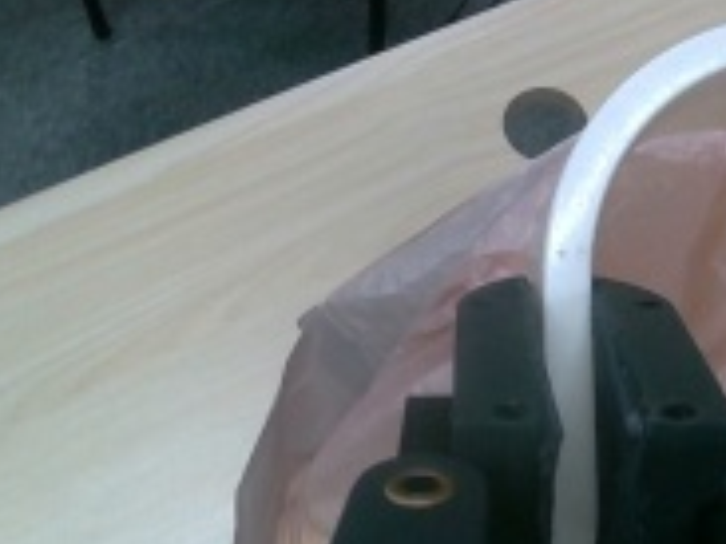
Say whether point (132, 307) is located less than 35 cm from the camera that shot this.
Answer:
no
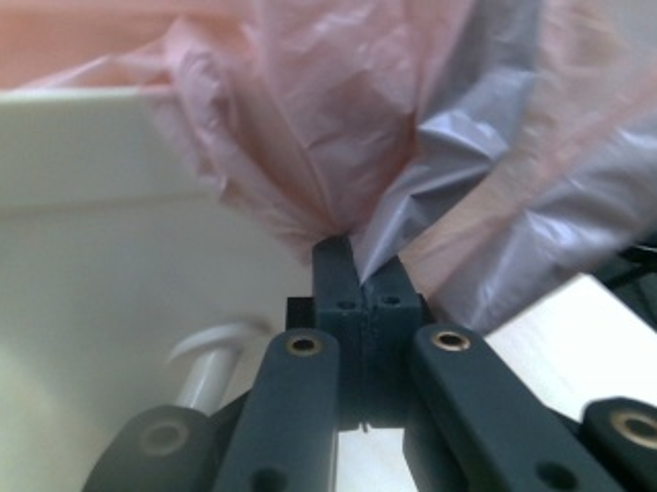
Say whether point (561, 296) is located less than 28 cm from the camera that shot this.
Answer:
no
